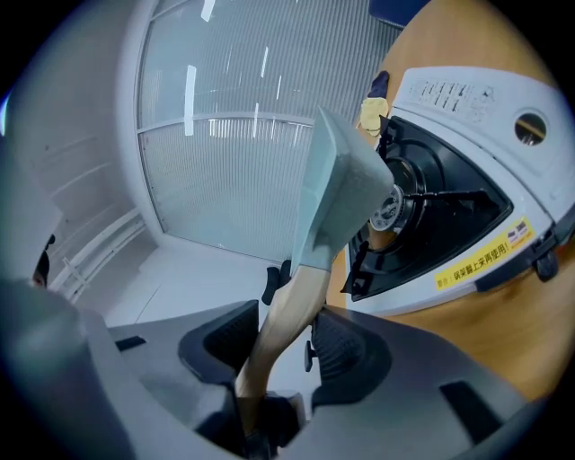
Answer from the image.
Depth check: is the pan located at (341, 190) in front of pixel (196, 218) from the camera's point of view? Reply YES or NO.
YES.
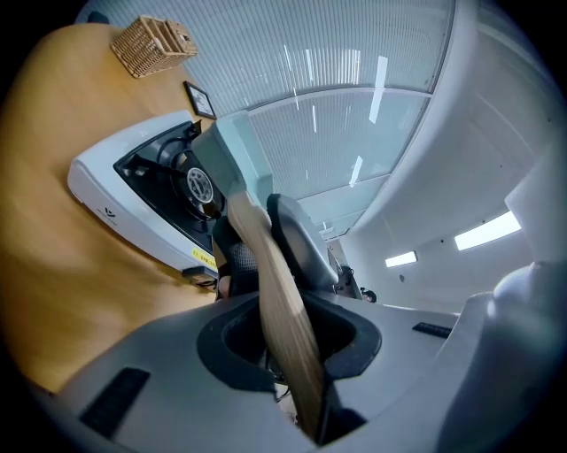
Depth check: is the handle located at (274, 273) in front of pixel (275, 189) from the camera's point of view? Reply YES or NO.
YES.
